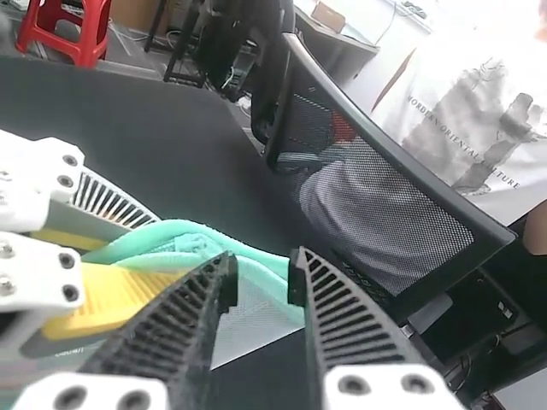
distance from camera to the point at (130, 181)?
The camera is 49.3 centimeters from the point at (130, 181).
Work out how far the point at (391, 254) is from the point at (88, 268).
It comes to 58.2 centimeters.
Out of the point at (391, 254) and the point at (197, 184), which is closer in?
The point at (197, 184), by the look of it.
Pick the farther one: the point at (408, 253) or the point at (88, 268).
The point at (408, 253) is the farther one.
